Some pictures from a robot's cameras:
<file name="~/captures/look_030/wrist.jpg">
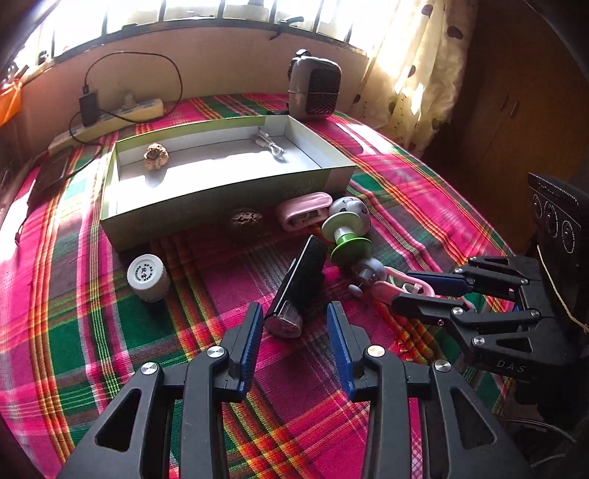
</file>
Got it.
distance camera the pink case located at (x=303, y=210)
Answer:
The depth is 7.0 inches.
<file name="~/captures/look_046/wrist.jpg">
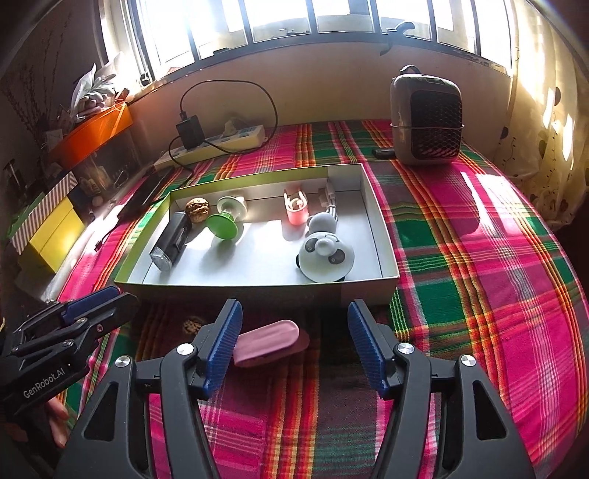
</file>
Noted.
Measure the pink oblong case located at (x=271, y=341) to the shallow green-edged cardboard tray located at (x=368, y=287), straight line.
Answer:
They're about 2.7 inches apart.
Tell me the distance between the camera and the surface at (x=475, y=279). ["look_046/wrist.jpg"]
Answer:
Somewhere near 5.8 inches.
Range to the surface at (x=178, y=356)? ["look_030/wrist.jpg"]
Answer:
About 4.4 inches from the camera.
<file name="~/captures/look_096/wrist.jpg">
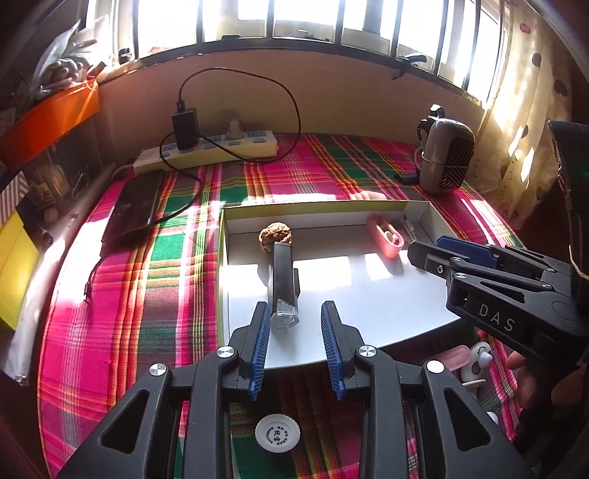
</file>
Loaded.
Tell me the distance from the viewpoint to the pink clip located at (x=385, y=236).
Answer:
Estimated at 8.6 inches.
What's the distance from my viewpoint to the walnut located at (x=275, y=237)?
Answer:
7.7 inches, roughly.
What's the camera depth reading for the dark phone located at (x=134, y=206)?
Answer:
Estimated at 9.4 inches.
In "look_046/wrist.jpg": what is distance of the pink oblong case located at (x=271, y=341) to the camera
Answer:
Its depth is about 5.0 inches.
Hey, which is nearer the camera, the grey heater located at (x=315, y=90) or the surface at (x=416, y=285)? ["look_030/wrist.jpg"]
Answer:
The surface at (x=416, y=285) is in front.
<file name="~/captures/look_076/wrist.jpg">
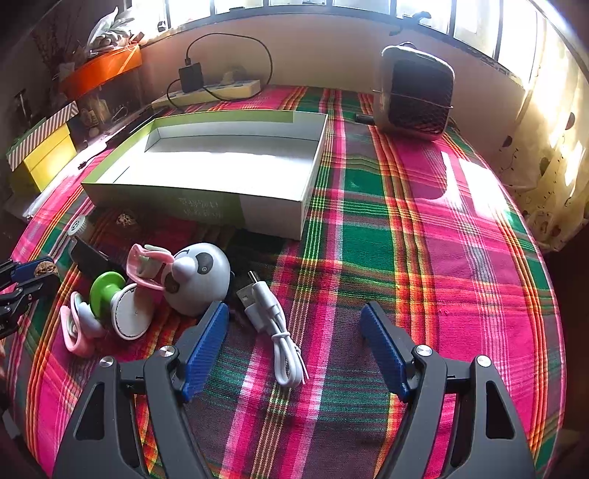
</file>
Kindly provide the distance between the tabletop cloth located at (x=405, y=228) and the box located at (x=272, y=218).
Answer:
It comes to 4.0 inches.
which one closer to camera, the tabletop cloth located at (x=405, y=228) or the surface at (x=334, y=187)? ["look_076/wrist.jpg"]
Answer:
The tabletop cloth located at (x=405, y=228) sits closer.
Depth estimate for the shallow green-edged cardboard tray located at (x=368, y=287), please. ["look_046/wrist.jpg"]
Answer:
Approximately 5.3 inches.
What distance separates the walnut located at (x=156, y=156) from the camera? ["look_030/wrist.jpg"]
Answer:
Roughly 7.6 inches from the viewpoint.
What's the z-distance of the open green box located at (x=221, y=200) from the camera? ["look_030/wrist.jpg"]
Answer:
6.6 inches or so.
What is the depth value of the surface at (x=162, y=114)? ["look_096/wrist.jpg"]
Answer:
Its depth is about 13.8 inches.
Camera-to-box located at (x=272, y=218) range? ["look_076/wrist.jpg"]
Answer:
Looks like 5.5 inches.
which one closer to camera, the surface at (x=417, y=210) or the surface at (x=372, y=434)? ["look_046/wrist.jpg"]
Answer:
The surface at (x=372, y=434).
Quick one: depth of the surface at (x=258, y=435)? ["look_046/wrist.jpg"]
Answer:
4.1 inches, roughly.
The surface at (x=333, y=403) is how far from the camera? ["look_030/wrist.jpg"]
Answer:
It's 4.4 inches away.
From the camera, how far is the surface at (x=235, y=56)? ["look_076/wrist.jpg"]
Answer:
The camera is 15.4 inches from the surface at (x=235, y=56).
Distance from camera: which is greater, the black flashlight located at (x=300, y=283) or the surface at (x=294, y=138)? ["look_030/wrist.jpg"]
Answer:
My answer is the surface at (x=294, y=138).
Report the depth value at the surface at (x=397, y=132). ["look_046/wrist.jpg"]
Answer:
That's 9.9 inches.
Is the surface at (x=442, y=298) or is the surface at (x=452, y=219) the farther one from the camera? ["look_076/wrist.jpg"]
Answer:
The surface at (x=452, y=219) is further away.
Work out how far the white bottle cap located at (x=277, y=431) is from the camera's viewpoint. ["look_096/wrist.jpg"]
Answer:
It's about 4.0 inches away.
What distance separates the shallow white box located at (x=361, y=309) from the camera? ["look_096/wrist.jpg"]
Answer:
7.2 inches from the camera.
